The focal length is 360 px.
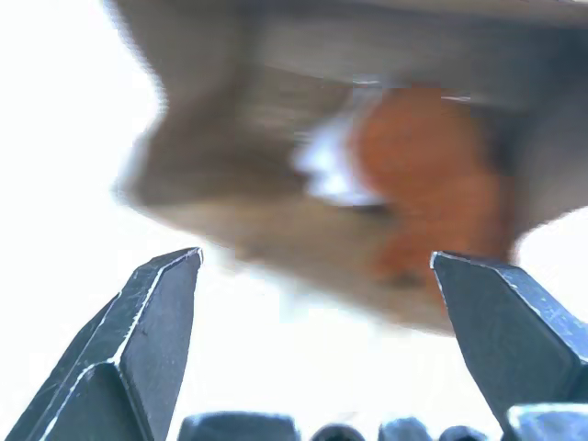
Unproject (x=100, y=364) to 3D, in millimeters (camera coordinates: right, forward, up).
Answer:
(-30, 57, -23)

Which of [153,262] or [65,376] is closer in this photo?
[65,376]

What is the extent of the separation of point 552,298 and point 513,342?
1.1cm

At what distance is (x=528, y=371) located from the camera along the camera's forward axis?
6.7cm

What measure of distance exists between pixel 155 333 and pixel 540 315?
72 mm

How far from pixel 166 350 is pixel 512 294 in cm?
7.1

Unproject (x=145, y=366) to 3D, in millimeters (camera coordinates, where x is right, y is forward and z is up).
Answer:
(-26, 66, -27)

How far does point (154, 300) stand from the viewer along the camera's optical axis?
0.232ft

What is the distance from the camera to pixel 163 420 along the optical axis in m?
0.07

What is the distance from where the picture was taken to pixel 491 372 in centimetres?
7.7

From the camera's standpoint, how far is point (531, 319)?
0.07m

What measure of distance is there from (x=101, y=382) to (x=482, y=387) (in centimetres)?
7.7

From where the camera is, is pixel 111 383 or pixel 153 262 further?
pixel 153 262

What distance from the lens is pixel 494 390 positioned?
76mm

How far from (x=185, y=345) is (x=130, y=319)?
0.084ft

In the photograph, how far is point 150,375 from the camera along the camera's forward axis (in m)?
0.07

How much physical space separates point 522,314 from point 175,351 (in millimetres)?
71

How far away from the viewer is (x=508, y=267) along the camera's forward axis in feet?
0.26

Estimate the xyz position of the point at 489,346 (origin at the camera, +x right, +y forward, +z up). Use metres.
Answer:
(0.044, 0.079, -0.028)

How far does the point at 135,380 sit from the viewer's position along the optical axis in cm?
6.2
